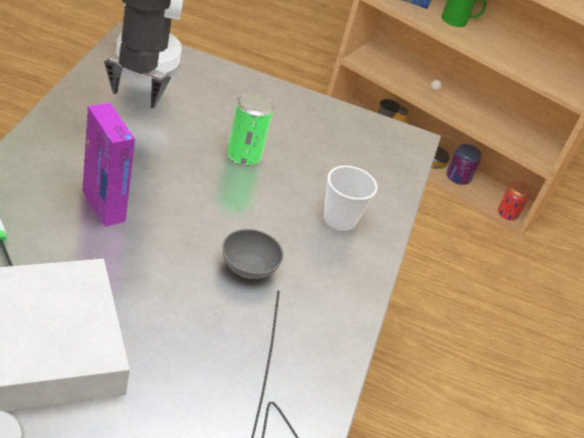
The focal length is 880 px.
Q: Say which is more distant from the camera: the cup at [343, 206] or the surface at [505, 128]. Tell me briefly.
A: It's the surface at [505, 128].
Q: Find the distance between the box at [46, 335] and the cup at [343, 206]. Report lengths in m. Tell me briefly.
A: The distance is about 0.55 m.
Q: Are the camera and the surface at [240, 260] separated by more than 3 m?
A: no
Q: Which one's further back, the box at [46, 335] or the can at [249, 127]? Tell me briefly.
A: It would be the can.
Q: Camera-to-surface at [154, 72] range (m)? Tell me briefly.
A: 1.40 m or so.
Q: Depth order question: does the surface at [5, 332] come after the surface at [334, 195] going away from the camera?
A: no
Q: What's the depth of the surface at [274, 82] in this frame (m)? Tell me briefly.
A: 1.83 m from the camera.
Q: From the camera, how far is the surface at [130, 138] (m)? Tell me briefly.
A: It's about 1.32 m away.
